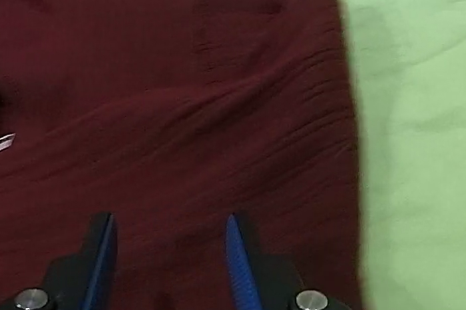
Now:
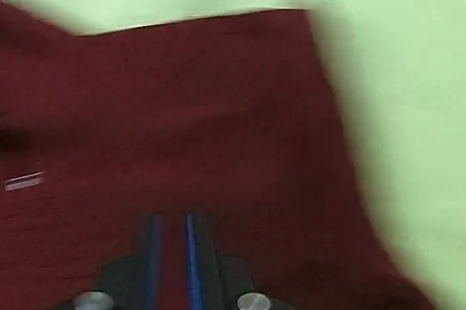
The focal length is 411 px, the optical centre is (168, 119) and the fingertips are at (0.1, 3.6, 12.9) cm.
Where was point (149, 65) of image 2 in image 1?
[156, 29]
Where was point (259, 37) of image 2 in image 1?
[275, 9]
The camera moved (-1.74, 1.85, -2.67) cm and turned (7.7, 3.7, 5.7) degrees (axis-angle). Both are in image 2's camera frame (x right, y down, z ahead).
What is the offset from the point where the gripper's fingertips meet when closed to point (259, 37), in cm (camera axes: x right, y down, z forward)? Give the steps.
In image 1: (275, 9)
Lens distortion: small
With the camera's turn undone = (275, 9) rotated by (-7.7, -3.7, -5.7) degrees = (236, 59)
Shift in x = 236 − 259 = -23 px
Pixels from centre = 236 − 168 = 68 px
Depth = (focal length × move right − pixels from centre × move ahead) ÷ shift = (411 × (-1.74) − 68 × (-2.67)) ÷ (-23) = (-715.14 − (-181.56)) ÷ (-23) = -533.58 ÷ (-23) = 23.2 cm
Right of the camera ≈ 5.3 cm
Down from the camera ≈ -4.8 cm
Offset = (right, down, depth) − fingertips = (5.3, -4.8, 23.2) − (0.1, 3.6, 12.9) = (5.2, -8.4, 10.3) cm
Would the fingertips close on that exact spot? no
